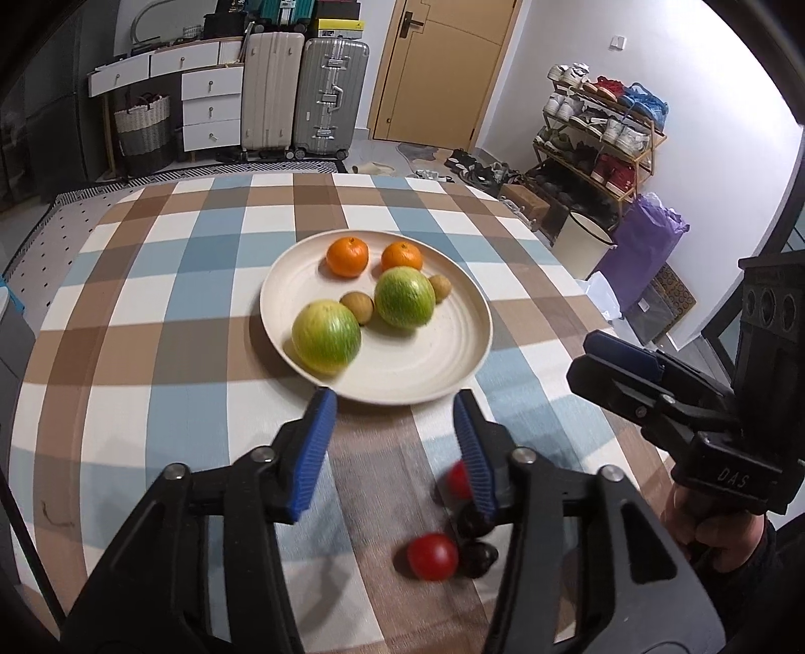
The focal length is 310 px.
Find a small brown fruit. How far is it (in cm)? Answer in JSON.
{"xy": [358, 303], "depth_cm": 24.3}
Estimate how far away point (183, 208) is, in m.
0.333
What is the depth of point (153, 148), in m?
1.161
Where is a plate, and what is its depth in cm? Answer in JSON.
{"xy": [398, 366], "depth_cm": 24.1}
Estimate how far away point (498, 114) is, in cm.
207.2
